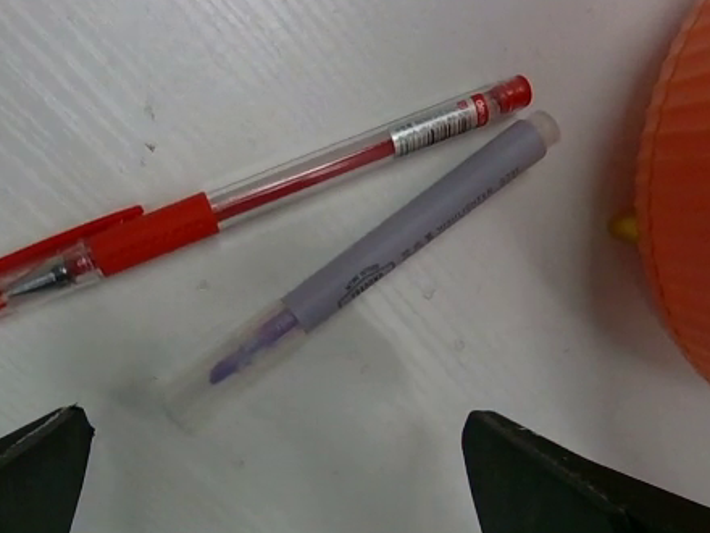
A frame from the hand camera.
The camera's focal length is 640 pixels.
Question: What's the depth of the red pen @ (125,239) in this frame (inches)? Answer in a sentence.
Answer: The red pen @ (125,239) lies at roughly 5.8 inches from the camera.

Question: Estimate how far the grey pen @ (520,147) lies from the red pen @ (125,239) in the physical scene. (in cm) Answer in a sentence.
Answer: The vector from the red pen @ (125,239) to the grey pen @ (520,147) has a length of 9.9 centimetres.

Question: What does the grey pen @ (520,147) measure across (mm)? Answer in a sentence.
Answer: The real width of the grey pen @ (520,147) is roughly 11 millimetres.

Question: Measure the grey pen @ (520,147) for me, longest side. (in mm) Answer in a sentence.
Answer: The longest visible dimension of the grey pen @ (520,147) is 120 millimetres.

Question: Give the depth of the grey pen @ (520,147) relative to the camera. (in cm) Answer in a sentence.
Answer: The grey pen @ (520,147) lies at roughly 15.7 centimetres from the camera.

